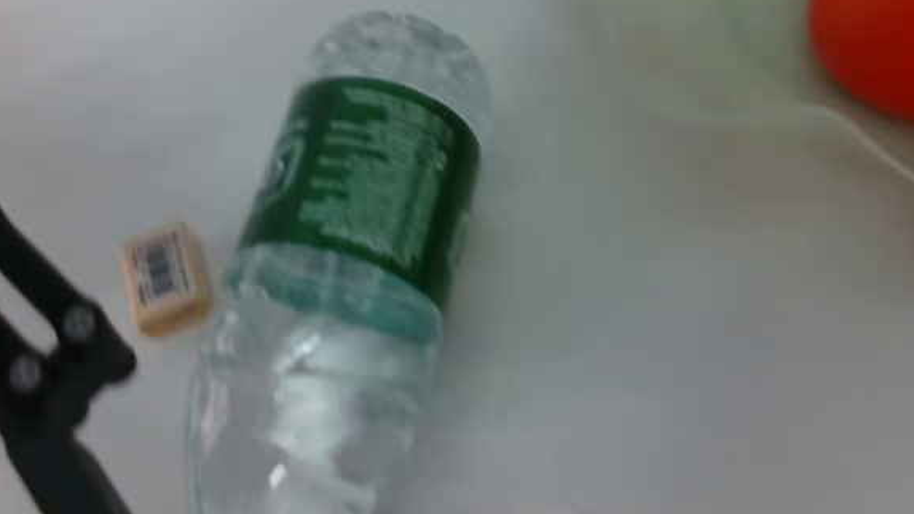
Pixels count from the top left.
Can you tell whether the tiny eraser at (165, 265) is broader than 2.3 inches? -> no
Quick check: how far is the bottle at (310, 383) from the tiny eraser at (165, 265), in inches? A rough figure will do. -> 4
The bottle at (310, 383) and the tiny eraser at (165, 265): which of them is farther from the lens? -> tiny eraser
